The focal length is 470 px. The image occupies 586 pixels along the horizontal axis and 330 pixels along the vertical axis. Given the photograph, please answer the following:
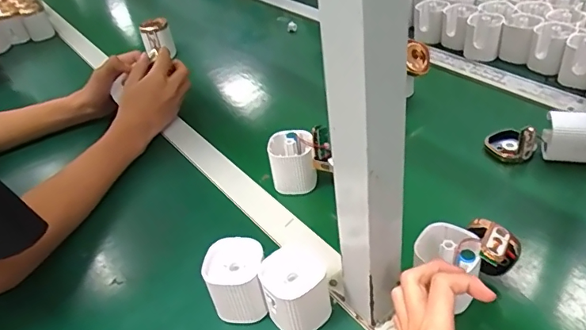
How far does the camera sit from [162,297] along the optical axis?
512mm

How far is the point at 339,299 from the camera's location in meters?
0.465

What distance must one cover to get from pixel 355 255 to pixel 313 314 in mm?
67

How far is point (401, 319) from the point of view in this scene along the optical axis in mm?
373

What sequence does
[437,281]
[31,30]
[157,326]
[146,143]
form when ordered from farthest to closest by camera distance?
1. [31,30]
2. [146,143]
3. [157,326]
4. [437,281]

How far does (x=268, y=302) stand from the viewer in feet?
1.421

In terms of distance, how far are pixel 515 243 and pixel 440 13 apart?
1.765 ft

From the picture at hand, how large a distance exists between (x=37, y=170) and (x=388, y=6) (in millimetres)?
707

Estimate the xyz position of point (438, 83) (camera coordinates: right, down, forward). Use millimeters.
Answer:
(234, -131, 761)

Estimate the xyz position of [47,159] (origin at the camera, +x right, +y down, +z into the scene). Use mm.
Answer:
(-403, -8, 776)

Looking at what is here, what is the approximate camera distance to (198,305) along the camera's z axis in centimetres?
49.2

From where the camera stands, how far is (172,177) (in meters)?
0.682

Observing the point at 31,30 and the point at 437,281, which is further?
the point at 31,30

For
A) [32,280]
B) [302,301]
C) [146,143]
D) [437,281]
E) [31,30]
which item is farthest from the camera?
[31,30]

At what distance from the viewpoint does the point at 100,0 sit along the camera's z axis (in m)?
2.029

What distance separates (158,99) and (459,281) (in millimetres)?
516

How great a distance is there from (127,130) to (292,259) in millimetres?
376

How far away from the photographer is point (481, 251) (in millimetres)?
412

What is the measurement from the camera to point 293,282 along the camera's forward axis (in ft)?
1.417

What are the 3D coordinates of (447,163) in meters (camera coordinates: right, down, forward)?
(0.261, -0.003, 0.796)

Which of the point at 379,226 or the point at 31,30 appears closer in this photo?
the point at 379,226

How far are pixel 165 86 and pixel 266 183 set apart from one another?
231mm

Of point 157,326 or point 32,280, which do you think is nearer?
point 157,326
